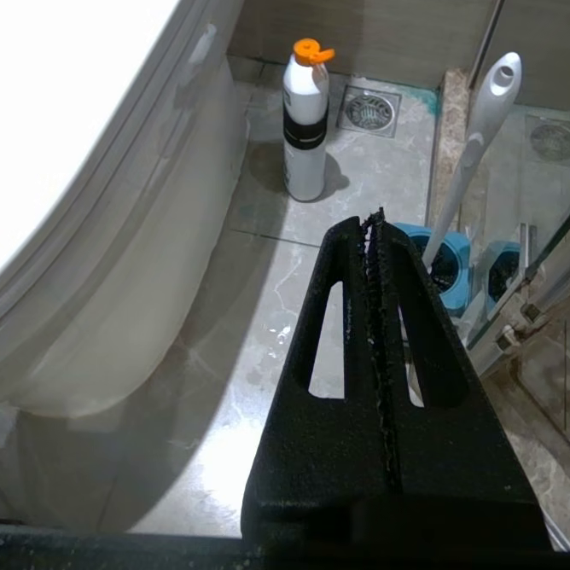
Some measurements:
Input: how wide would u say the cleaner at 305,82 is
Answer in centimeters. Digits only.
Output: 5.5
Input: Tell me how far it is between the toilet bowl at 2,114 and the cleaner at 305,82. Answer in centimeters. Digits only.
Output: 37.3
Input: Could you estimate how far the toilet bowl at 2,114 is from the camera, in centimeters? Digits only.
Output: 35.0
